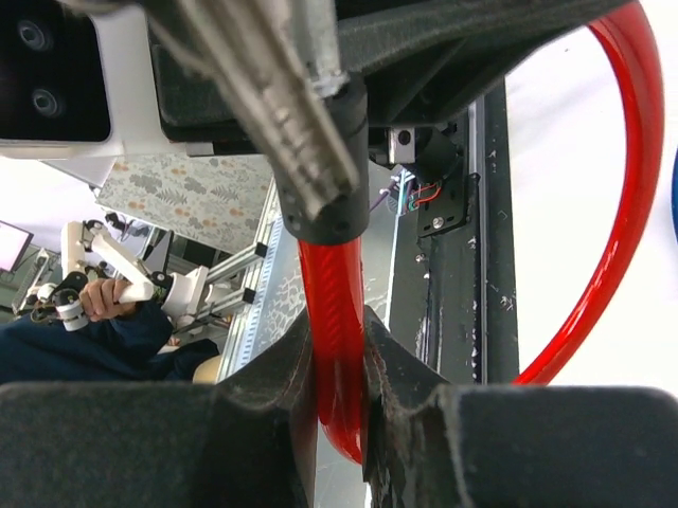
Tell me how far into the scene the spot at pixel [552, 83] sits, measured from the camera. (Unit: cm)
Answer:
47
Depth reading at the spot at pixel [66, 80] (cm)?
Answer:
12
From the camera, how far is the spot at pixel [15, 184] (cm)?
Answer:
263
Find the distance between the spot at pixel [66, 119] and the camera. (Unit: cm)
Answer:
12
